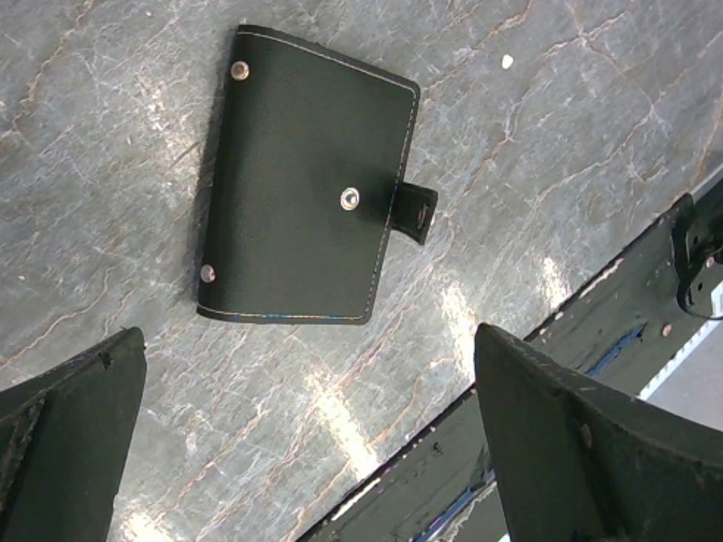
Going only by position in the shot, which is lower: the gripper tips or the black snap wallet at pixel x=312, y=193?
the gripper tips
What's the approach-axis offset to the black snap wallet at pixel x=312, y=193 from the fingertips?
83 mm
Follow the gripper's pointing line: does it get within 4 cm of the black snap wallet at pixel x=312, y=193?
yes
